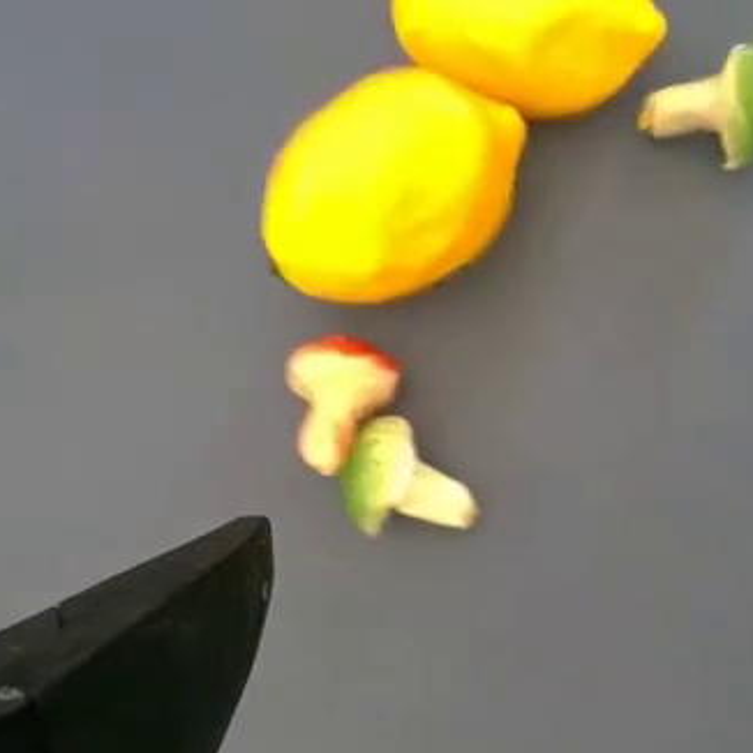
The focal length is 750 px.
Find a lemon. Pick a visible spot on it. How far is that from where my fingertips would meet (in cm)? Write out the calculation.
Where the fingertips would meet: pixel (545, 555), depth: about 11.0 cm
Lemon: pixel (389, 192), depth: about 17.4 cm
Forward = object depth - fingertip depth = 17.4 - 11.0 = 6.4 cm
Right of the fingertips: about -3.0 cm
Down from the fingertips: about -7.3 cm
Distance = sqrt(forward^2 + right^2 + down^2) = sqrt(6.4^2 + (-3.0)^2 + (-7.3)^2) = 10.2 cm
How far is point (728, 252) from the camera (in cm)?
20.2
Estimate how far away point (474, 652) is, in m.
0.203
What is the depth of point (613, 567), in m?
0.199
